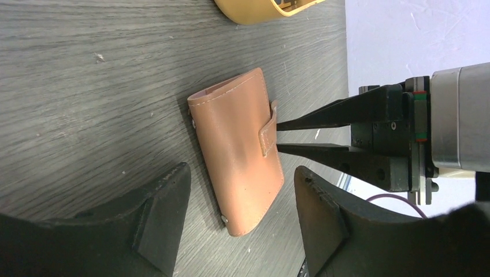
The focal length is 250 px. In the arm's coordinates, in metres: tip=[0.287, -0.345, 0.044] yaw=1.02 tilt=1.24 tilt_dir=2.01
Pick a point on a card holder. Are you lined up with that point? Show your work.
Card holder: pixel (233, 112)
Going straight down, the gripper lands at: (220, 168)
Offset right in the image ≈ 0.004 m
Offset up in the image ≈ 0.035 m
Image right, in the arm's axes = (cos(yaw), sin(yaw)) = (cos(1.02), sin(1.02)) = (0.523, 0.852)
Image up, in the arm's axes = (-sin(yaw), cos(yaw)) = (-0.852, 0.523)
Move = offset right · image right + offset up · image up = 0.004 · (0.523, 0.852) + 0.035 · (-0.852, 0.523) = (-0.028, 0.022) m
Target = tip + move = (0.287, -0.345) + (-0.028, 0.022) = (0.259, -0.323) m
Distance to move = √((-0.028)² + 0.022²) = 0.036 m
Lined up (within 0.02 m)? 0.036 ≥ 0.02, so no
